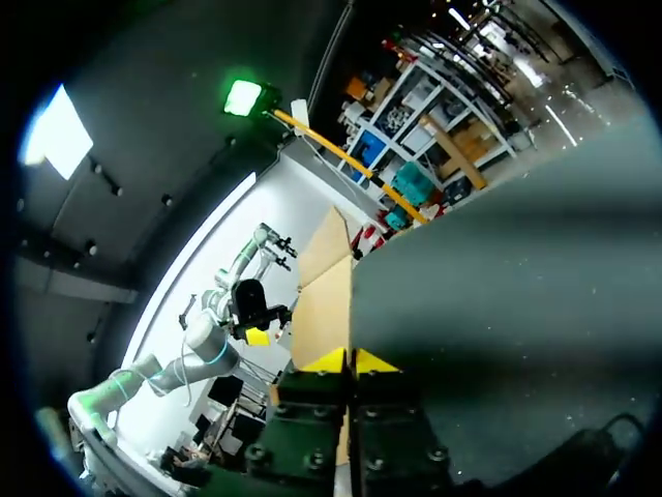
Estimate how far from the lens the point at (386, 257) is.
[A] 0.202 m [B] 0.361 m [C] 0.113 m [D] 0.644 m

D

Estimate how far from the lens the point at (269, 152) is.
[A] 5.649 m [B] 3.398 m [C] 9.391 m

B

Estimate how far from the lens the point at (444, 300) is.
[A] 0.278 m [B] 0.082 m [C] 0.123 m [D] 0.185 m

A

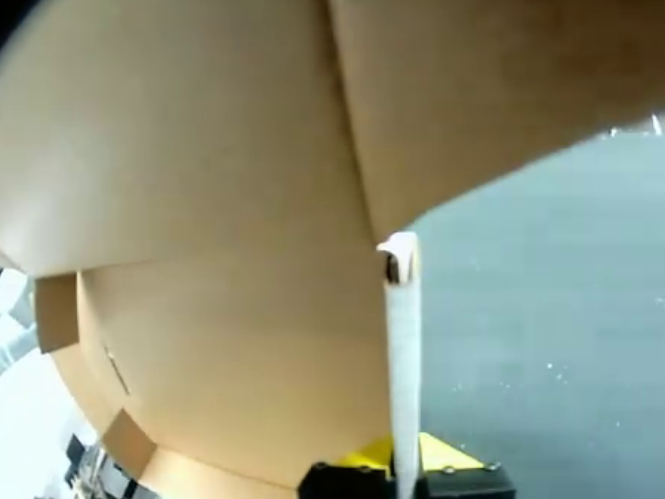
Estimate how far from the lens the point at (236, 353) is.
[A] 1.268 m [B] 0.578 m [C] 0.263 m [D] 0.120 m

D

Estimate how far from the lens the point at (579, 252) is.
[A] 0.194 m [B] 0.854 m [C] 0.407 m

A

Estimate how far from the lens the point at (307, 264) is.
[A] 0.029 m [B] 0.065 m [C] 0.096 m [D] 0.044 m

C

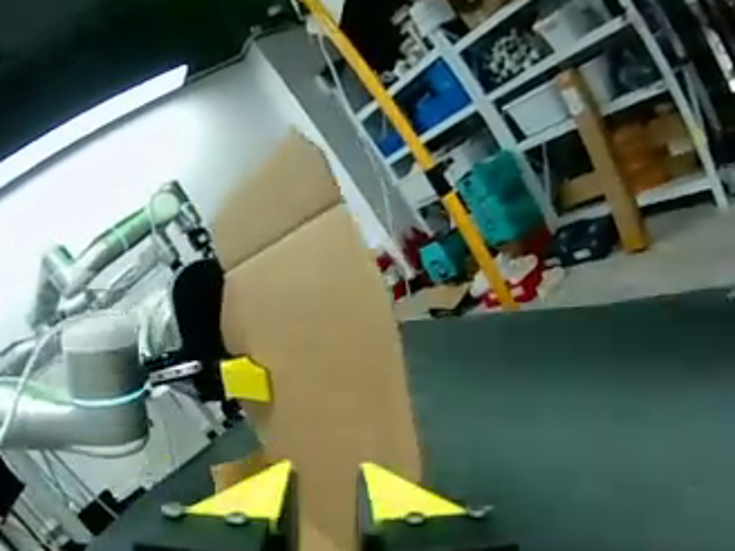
Estimate how far from the lens the point at (424, 195) is.
[A] 16.009 m [B] 3.666 m [C] 7.661 m [D] 1.754 m

B

Estimate how far from the lens the point at (16, 30) is.
[A] 0.696 m [B] 2.191 m [C] 1.020 m [D] 1.495 m

B

Estimate how far from the lens the point at (689, 256) is.
[A] 1.253 m [B] 1.799 m

B

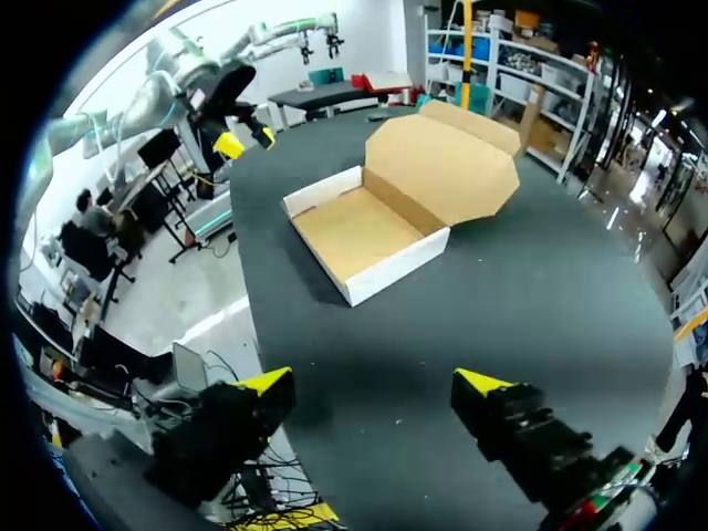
Estimate how far from the lens the point at (386, 212) is.
[A] 0.339 m [B] 0.159 m

A

Estimate how far from the lens the point at (237, 147) is.
[A] 0.224 m [B] 0.030 m [C] 0.115 m [D] 0.058 m

A

Estimate how far from the lens the point at (551, 264) is.
[A] 0.270 m [B] 0.172 m [C] 0.109 m [D] 0.426 m

A

